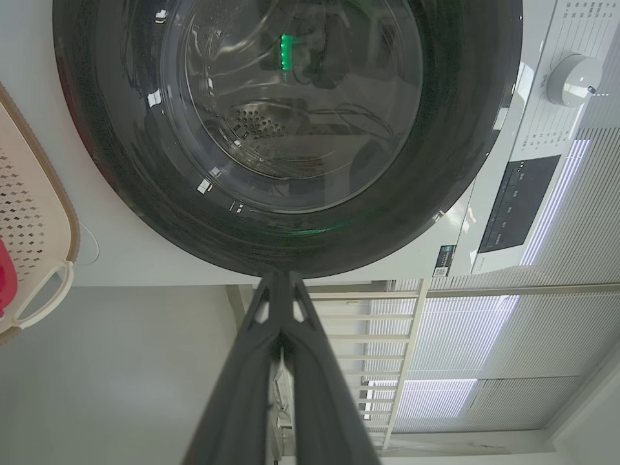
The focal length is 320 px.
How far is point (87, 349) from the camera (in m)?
0.665
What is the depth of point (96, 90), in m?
0.337
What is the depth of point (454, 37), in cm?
30.6
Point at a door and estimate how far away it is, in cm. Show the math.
Position in the image: (135, 194)
Edges: (81, 139), (494, 139)
Span in the image = 494 - 81 = 413 px
Physical span ≈ 47.7 cm
Distance = focal length * physical span / span in the image = 320 * 47.7 / 413 = 37.0 cm
